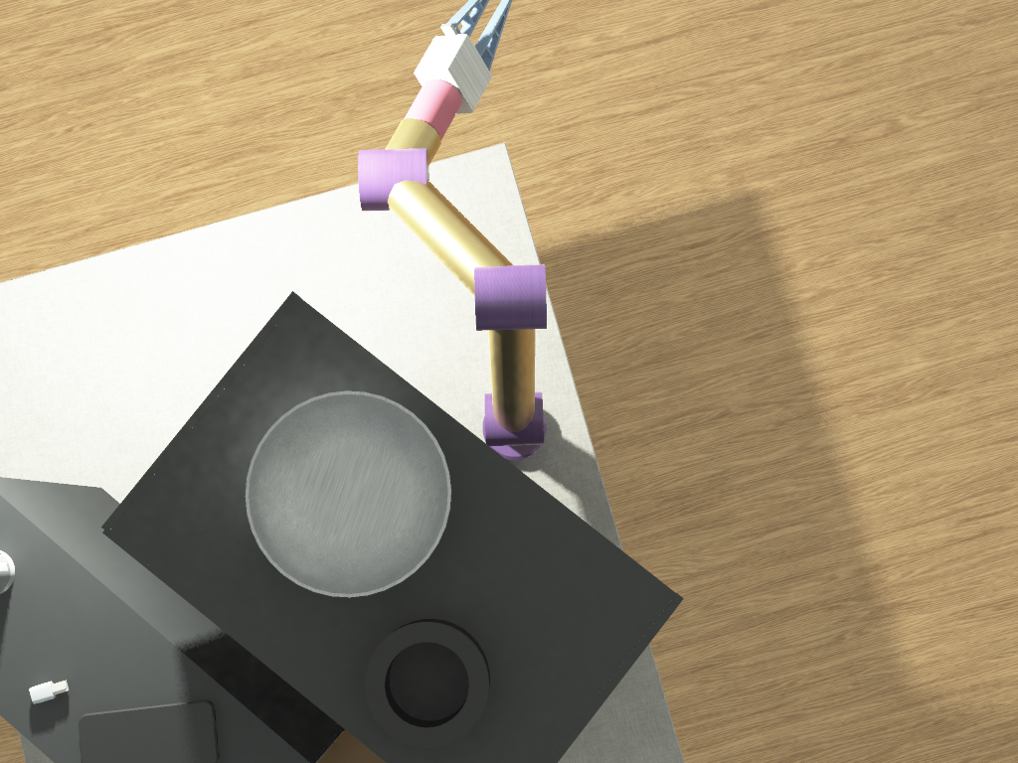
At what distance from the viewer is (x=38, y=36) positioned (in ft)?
9.756

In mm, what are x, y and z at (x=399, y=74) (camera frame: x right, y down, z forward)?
(-221, -619, 2961)

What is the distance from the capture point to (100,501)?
6.589ft

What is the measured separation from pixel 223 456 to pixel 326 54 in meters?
1.736

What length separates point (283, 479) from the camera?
1.380 meters

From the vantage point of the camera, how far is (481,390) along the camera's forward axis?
2113mm

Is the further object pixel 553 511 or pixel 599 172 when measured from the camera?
pixel 599 172

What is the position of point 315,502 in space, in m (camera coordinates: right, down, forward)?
(-0.182, 0.114, 1.386)

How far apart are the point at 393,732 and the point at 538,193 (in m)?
1.763

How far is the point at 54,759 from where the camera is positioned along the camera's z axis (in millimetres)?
1584

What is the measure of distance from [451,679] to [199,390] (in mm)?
880

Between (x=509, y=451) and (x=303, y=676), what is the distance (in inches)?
29.22

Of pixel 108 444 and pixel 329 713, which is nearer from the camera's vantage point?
pixel 329 713

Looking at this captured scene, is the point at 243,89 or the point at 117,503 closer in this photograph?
the point at 117,503

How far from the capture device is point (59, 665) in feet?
5.231

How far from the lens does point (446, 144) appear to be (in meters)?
2.946

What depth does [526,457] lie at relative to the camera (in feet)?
6.807
